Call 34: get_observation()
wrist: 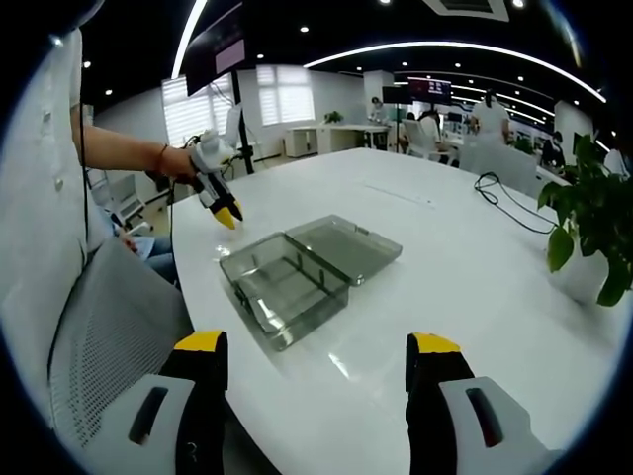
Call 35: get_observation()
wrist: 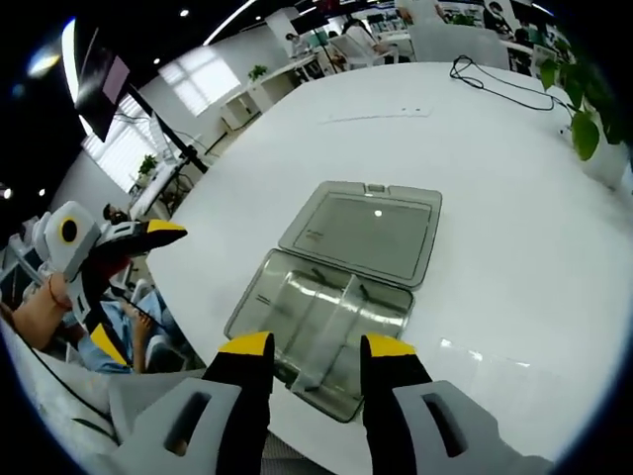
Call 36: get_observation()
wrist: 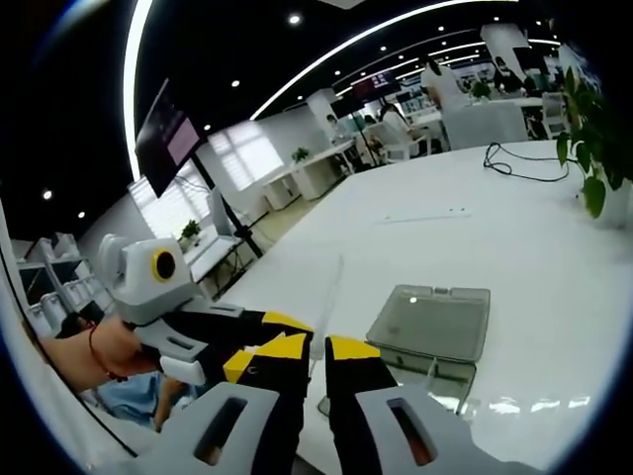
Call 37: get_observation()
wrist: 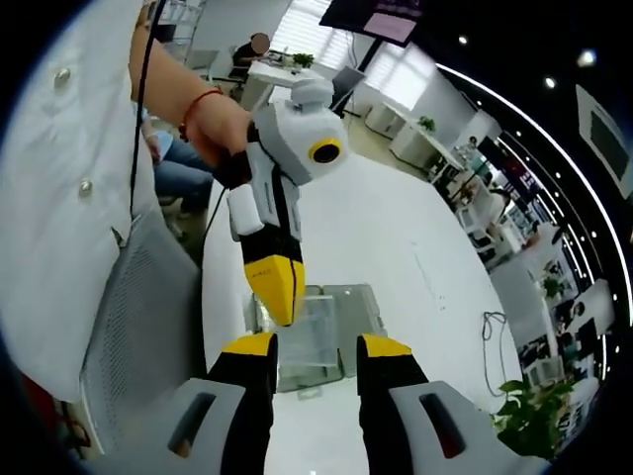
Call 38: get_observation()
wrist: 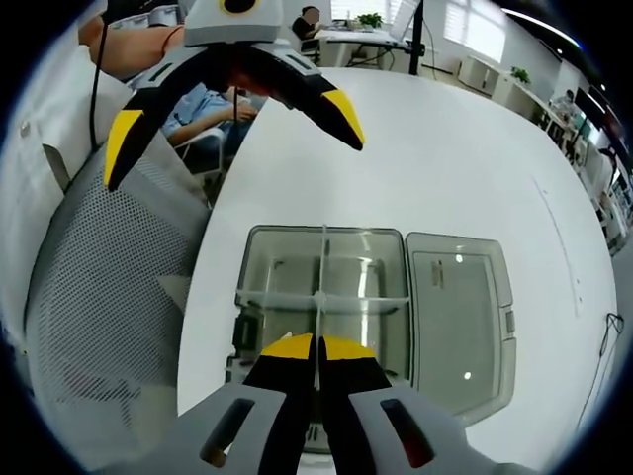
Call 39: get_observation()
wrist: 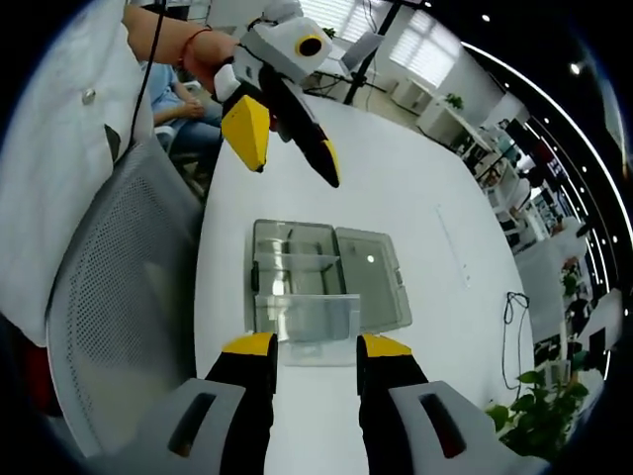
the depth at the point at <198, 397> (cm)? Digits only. 4.8
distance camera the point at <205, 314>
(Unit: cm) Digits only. 23.0
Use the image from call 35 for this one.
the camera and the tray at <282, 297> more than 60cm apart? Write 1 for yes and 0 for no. 0
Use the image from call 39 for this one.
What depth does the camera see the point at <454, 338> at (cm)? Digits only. 33.7
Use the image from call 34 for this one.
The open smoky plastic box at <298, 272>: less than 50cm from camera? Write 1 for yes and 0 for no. 1
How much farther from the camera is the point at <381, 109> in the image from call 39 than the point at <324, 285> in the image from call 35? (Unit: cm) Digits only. 276.0
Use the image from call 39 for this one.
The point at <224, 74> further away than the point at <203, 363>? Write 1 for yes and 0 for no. 0
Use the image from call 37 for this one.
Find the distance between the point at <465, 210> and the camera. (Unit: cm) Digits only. 191.2
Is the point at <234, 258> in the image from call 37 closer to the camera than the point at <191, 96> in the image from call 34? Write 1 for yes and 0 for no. 1
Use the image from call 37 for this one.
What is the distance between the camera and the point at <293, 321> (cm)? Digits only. 13.6
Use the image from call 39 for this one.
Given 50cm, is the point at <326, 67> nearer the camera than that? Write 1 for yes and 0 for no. 0
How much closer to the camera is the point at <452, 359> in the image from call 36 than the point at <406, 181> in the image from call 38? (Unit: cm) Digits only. 6.0
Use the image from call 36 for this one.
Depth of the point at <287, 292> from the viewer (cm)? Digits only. 53.8
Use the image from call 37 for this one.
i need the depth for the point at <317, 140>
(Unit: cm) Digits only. 14.6
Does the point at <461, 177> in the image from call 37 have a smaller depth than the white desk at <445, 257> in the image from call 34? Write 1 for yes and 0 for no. 0
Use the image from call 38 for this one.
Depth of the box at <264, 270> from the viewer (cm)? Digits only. 17.8
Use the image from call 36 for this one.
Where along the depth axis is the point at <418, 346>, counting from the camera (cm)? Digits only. 22.3
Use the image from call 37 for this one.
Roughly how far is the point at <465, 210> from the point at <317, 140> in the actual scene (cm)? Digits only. 244.5
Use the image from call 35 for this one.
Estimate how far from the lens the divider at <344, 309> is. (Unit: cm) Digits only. 17.1
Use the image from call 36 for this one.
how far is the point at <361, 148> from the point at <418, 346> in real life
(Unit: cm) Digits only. 436.1
